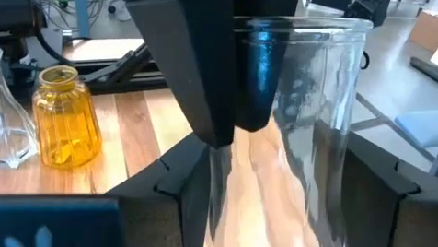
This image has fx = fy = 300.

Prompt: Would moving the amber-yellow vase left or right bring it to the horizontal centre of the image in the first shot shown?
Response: Right.

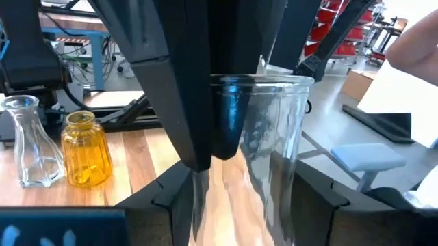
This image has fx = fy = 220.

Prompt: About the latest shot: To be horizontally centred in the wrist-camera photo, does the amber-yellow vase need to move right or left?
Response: Right.

